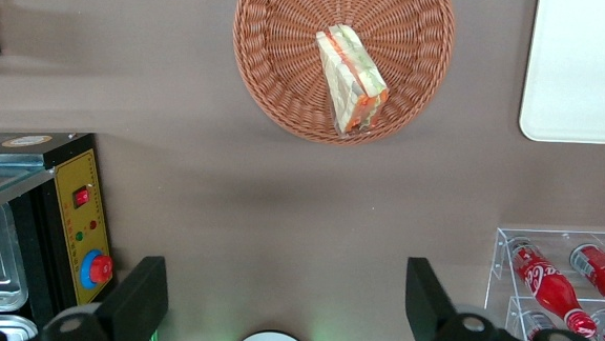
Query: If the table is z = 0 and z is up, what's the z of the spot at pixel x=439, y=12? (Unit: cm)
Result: It's 4.1 cm up.
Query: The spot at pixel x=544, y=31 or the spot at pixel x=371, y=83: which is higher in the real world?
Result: The spot at pixel x=371, y=83 is higher.
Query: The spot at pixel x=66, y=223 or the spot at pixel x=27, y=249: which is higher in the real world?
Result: The spot at pixel x=27, y=249 is higher.
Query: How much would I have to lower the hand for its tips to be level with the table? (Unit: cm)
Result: I'd estimate 46.4 cm.
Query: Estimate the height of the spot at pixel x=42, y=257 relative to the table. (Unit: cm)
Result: Its height is 13.6 cm.
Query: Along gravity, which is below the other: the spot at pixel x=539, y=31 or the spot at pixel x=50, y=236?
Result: It's the spot at pixel x=539, y=31.
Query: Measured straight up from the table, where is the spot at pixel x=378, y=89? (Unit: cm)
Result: It's 12.7 cm up.
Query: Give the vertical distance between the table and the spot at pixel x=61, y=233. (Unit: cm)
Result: Its height is 11.9 cm.
